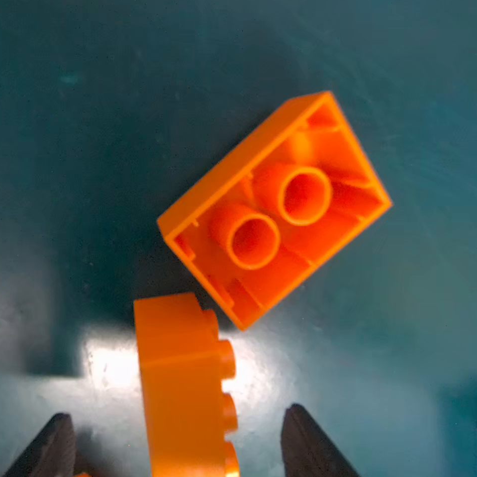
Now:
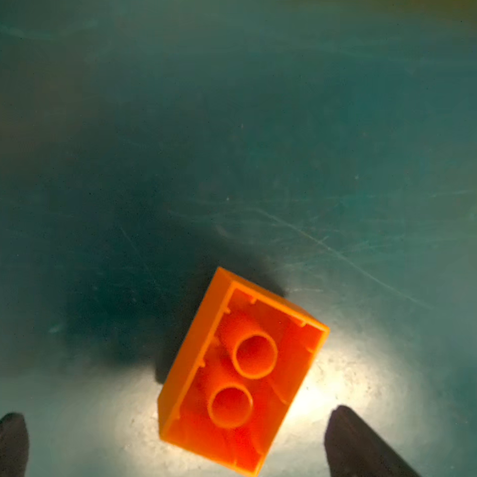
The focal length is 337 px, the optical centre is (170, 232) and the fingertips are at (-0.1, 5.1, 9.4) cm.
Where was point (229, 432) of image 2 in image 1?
[237, 272]
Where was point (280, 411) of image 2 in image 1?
[299, 270]
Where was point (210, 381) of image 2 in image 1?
[243, 205]
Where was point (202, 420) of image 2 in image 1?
[213, 245]
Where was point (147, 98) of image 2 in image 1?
out of view
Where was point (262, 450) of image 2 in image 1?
[262, 303]
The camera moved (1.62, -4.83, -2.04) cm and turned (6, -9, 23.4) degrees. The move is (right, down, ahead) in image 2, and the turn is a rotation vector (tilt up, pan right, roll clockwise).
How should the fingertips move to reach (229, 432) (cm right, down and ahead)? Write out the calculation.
Match in image 1: (237, 272)
Lens distortion: small, but non-square pixels can throw off triangulation
Depth ≈ 10.6 cm
Right of the camera ≈ 1.9 cm
Down from the camera ≈ 5.8 cm
From the fingertips = (right, down, depth) - fingertips = (1.9, 5.8, 10.6) - (-0.1, 5.1, 9.4) = (2.0, 0.7, 1.2) cm
Between the fingers? maybe
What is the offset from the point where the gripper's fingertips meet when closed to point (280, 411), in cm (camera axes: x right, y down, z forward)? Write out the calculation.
Match in image 1: (299, 270)
Lens distortion: small
Without the rotation = (299, 270) rotated by (-6, 9, -23.4) degrees = (377, 239)
Shift in y = 239 - 411 = -172 px
Pixels from centre = 239 - 232 = 7 px
Depth = (focal length · move down - pixels from centre · move ahead) / shift = (337 · (-4.83) - 7 · (-2.04)) / (-172) = (-1627.71 - (-14.28)) / (-172) = -1613.43 / (-172) = 9.4 cm
Right of the camera ≈ 3.1 cm
Down from the camera ≈ 4.6 cm
From the fingertips = (right, down, depth) - fingertips = (3.1, 4.6, 9.4) - (-0.1, 5.1, 9.4) = (3.2, -0.5, 0.0) cm
Between the fingers? maybe
